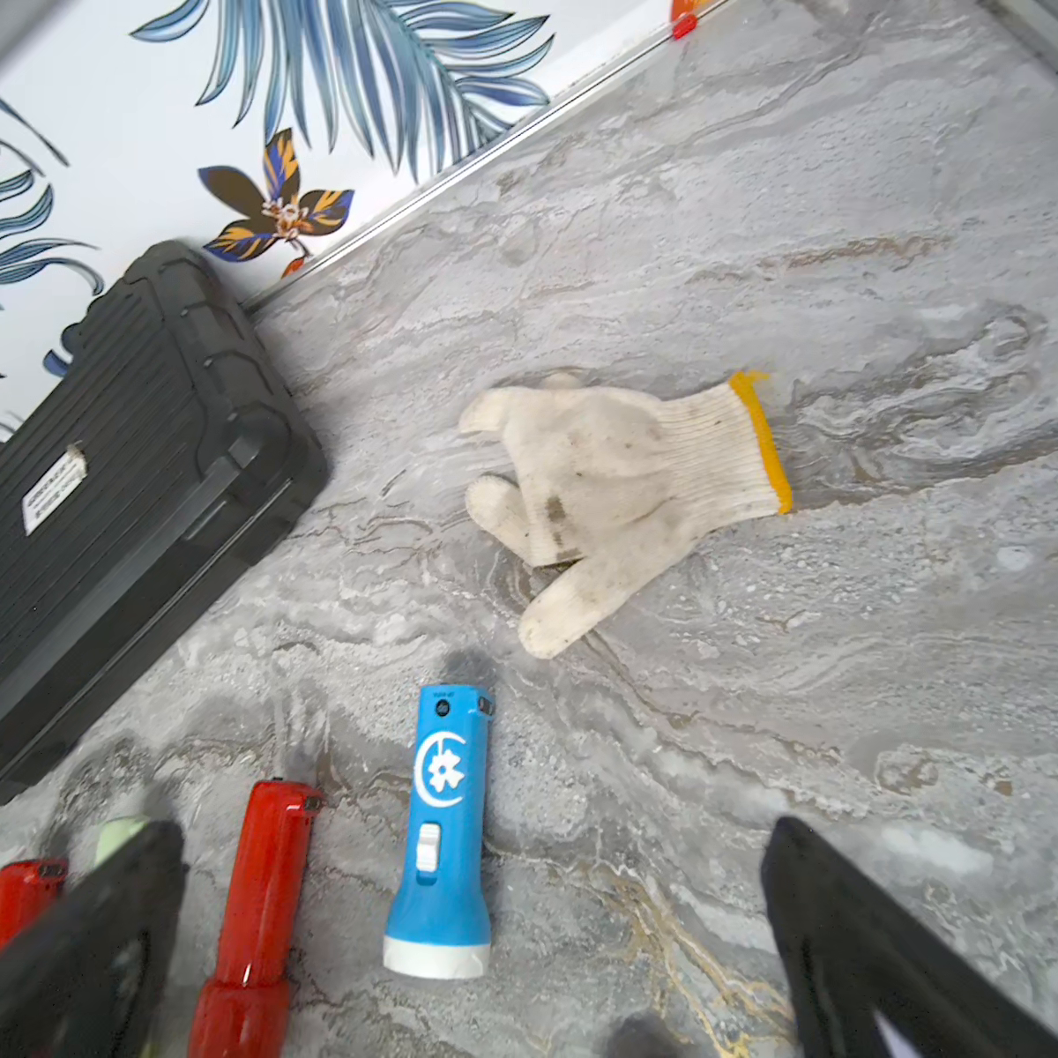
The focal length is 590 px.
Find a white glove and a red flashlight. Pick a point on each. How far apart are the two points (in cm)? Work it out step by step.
White glove: at (642, 472), depth ≈ 30.9 cm
Red flashlight: at (249, 994), depth ≈ 29.6 cm
Gap in the image plane ≈ 31.6 cm
Depth gap = 30.9 - 29.6 = 1.3 cm
Distance = sqrt(gap in the image plane^2 + depth gap^2) = sqrt(31.6^2 + 1.3^2) = 31.6 cm
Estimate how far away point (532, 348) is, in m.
0.39
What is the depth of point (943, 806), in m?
0.23
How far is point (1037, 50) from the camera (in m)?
0.32
